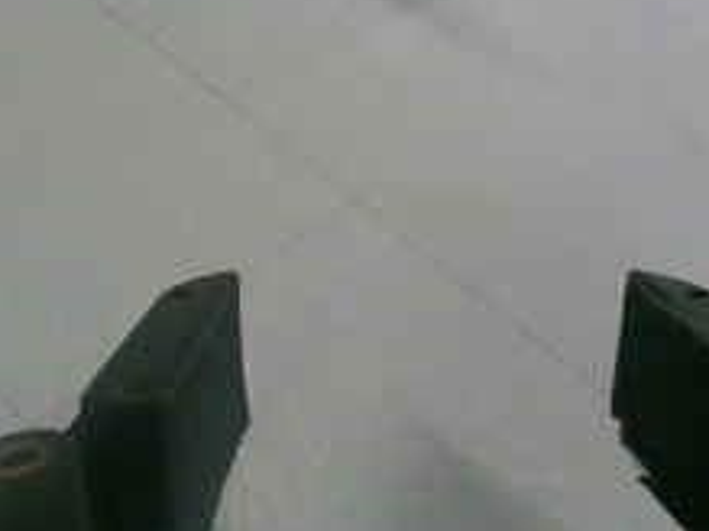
Measured point to point, the surface at (118, 506) and the surface at (652, 267) are 14 centimeters apart.
The surface at (678, 176) sits 19 centimeters from the camera.
The surface at (545, 43) sits 22 centimeters from the camera.
As the crow flies, the surface at (454, 137) to the surface at (545, 43) is 5 centimeters.
Looking through the camera, the surface at (360, 490) is about 14 centimeters away.
The depth at the surface at (607, 27) is 23 centimeters.
